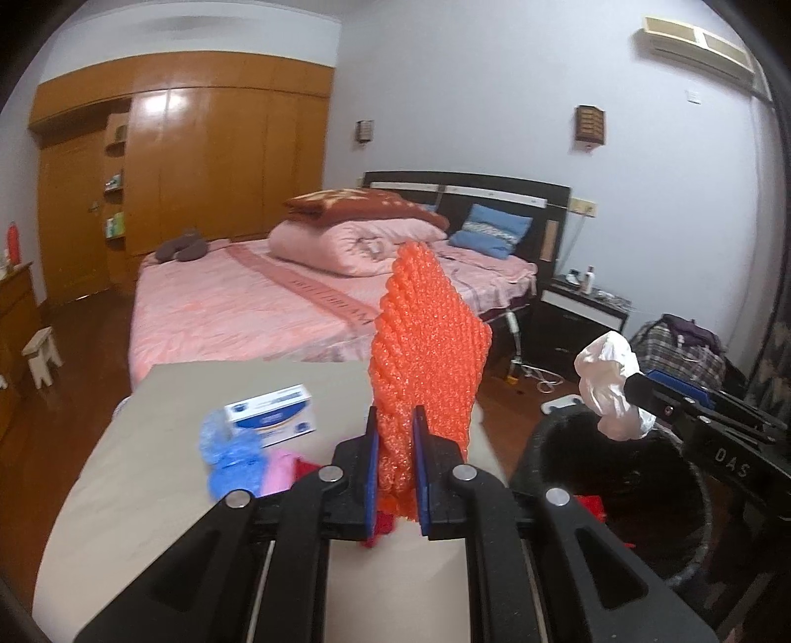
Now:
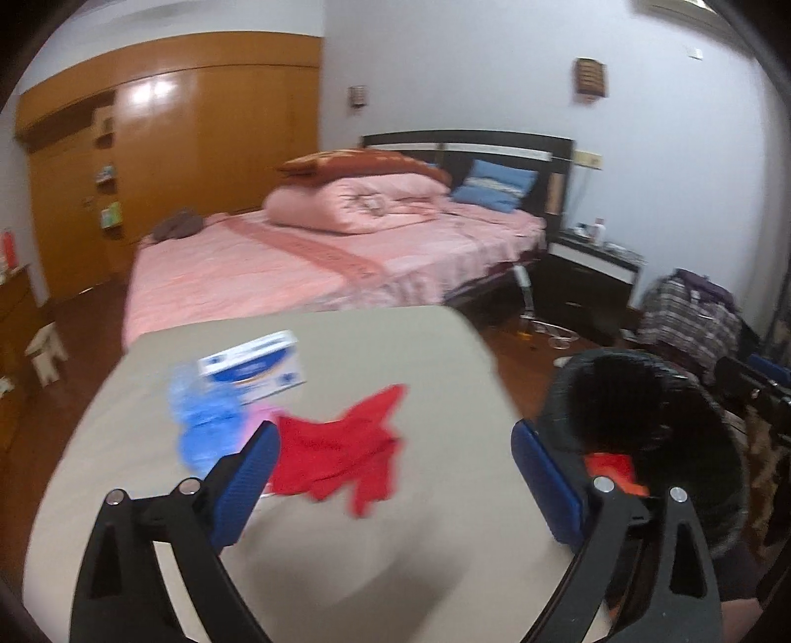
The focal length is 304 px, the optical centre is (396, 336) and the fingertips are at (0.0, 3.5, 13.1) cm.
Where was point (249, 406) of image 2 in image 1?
[267, 450]
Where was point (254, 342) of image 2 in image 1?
[273, 394]
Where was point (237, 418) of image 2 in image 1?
[262, 461]
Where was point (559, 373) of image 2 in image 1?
[539, 426]
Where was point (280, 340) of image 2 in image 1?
[296, 394]
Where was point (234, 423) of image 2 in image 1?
[258, 465]
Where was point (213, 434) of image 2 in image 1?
[241, 475]
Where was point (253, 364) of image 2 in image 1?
[273, 414]
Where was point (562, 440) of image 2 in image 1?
[539, 489]
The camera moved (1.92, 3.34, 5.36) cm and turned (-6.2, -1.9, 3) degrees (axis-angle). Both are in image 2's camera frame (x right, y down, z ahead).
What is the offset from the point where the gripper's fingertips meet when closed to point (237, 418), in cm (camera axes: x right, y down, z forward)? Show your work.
Match in image 1: (262, 461)
Lens distortion: significant, but it mostly cancels in the depth
Corrected for the turn = (262, 461) rotated by (6.2, 1.9, -3) degrees = (284, 429)
Shift in x = 284 - 237 = 47 px
Pixels from centre = 284 - 396 = -112 px
Depth = (focal length * move right - pixels from centre * move ahead) / shift = (304 * 1.92 - (-112) * 5.36) / 47 = (583.68 - (-600.32)) / 47 = 1184 / 47 = 25.2 cm
Right of the camera ≈ -15.0 cm
Down from the camera ≈ 7.7 cm
Offset = (right, down, depth) - fingertips = (-15.0, 7.7, 25.2) - (0.0, 3.5, 13.1) = (-15.0, 4.2, 12.1) cm
Between the fingers? no
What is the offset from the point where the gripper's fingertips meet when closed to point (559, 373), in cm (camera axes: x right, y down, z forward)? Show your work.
Match in image 1: (539, 426)
Lens distortion: too large to triangulate
Depth by eye ≈ 31.4 cm
Right of the camera ≈ 18.9 cm
Down from the camera ≈ 4.3 cm
Offset = (right, down, depth) - fingertips = (18.9, 4.3, 31.4) - (0.0, 3.5, 13.1) = (18.9, 0.8, 18.3) cm
Between the fingers? no
